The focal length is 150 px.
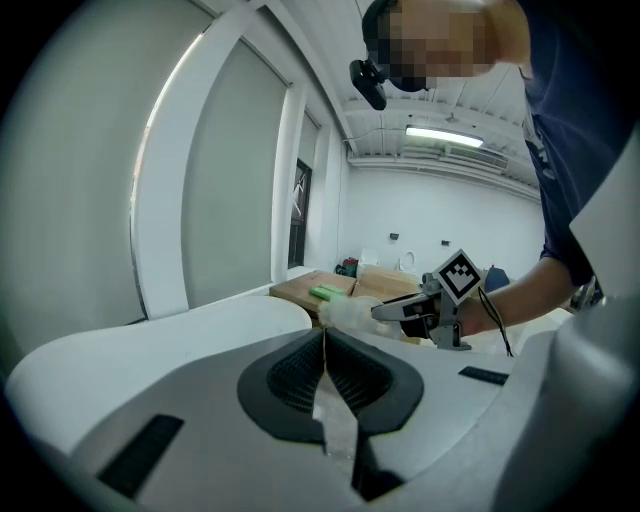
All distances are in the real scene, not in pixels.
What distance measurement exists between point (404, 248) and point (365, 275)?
2.218m

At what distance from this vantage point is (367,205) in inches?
124.90

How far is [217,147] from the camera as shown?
0.725m

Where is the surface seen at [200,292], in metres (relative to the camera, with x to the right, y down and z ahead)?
(-0.785, 0.242, 0.808)

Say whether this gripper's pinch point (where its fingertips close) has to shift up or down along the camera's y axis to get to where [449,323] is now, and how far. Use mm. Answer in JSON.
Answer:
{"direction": "down", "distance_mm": 54}

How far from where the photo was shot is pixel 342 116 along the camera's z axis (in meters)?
1.689

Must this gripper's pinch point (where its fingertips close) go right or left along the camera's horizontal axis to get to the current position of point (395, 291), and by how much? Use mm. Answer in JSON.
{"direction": "right", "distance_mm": 602}

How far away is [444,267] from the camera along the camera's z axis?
0.647ft

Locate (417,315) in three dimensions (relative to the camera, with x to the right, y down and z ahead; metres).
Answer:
(0.157, 0.099, 0.214)

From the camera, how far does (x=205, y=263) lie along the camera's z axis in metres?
0.828

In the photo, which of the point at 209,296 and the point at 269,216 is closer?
the point at 209,296

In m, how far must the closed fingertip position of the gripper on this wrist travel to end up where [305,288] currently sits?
1.046

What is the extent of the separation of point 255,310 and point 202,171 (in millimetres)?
904

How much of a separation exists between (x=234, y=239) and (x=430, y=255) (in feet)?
11.428

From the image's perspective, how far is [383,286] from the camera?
122.0cm

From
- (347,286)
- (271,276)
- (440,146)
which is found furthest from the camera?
(440,146)

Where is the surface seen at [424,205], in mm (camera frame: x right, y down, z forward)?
(2171, -1054, 2752)

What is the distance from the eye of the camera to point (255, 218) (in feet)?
3.894

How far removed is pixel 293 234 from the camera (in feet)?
6.940

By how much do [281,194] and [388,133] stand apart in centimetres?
244.0

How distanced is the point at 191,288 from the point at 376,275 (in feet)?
4.604

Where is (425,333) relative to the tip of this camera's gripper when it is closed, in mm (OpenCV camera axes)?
(181, 90, 116)

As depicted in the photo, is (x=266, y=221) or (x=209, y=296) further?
(x=266, y=221)

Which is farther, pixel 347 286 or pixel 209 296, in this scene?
pixel 347 286

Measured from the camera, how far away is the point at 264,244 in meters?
1.337

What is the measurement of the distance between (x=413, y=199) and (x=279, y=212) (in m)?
2.899

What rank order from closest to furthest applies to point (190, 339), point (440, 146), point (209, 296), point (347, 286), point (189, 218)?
point (190, 339)
point (189, 218)
point (209, 296)
point (347, 286)
point (440, 146)
